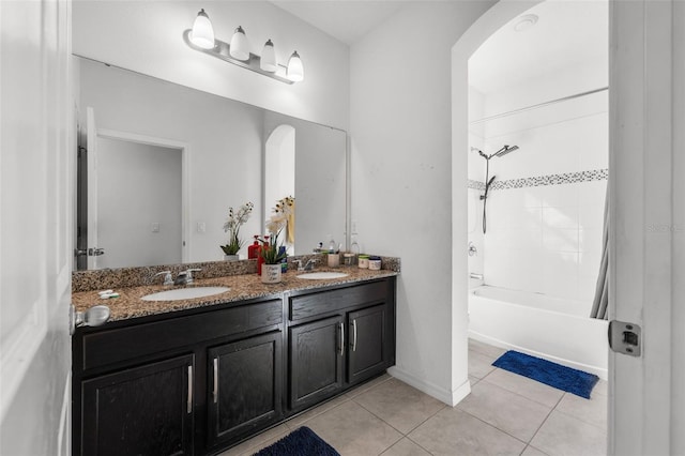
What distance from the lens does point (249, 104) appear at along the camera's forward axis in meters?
2.12

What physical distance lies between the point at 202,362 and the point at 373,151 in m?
1.91

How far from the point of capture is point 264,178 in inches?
88.0

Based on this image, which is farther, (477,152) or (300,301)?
(477,152)

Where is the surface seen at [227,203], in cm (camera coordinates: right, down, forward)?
(-79, -16, 203)

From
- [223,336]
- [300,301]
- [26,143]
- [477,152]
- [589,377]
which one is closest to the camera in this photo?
[26,143]

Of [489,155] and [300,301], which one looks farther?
[489,155]

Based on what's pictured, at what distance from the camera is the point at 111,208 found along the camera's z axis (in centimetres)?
164

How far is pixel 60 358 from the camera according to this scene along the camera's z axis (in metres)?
0.54

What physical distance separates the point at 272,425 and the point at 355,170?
196 cm

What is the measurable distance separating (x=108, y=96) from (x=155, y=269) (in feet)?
3.21

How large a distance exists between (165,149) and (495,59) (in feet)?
9.85

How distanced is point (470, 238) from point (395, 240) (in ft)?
5.63

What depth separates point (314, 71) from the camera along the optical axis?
2465 mm

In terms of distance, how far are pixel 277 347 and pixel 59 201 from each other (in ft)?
4.42

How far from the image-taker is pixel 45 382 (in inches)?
15.6

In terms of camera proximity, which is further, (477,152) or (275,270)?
(477,152)

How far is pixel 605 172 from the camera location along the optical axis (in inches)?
113

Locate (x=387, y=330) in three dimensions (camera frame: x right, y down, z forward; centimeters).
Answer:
(35, 78, 228)

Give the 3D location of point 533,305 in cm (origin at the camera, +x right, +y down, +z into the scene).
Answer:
(208, 84, 324)

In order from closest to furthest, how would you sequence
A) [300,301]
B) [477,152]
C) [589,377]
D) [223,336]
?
[223,336] → [300,301] → [589,377] → [477,152]

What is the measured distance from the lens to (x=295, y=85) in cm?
235

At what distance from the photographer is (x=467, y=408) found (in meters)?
1.92
